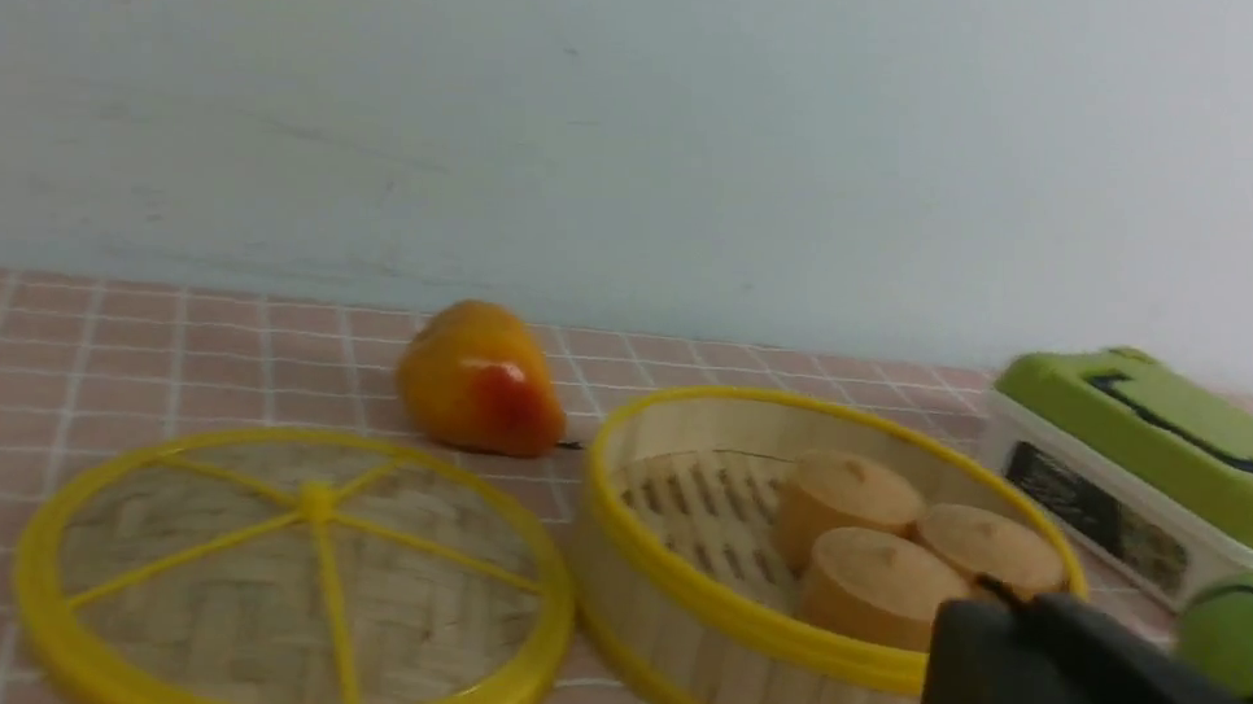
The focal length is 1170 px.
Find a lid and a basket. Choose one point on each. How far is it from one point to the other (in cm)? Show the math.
Lid: at (295, 603), depth ≈ 42.5 cm
Basket: at (790, 694), depth ≈ 42.5 cm
Difference in the image plane ≈ 18.3 cm
Depth difference = 42.5 − 42.5 = 0.0 cm
Total distance = √(difference in the image plane² + depth difference²) = √(18.3² + 0.0²) = 18.3 cm
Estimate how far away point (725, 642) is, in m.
0.429
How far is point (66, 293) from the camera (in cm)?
66.8
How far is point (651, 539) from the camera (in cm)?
44.7
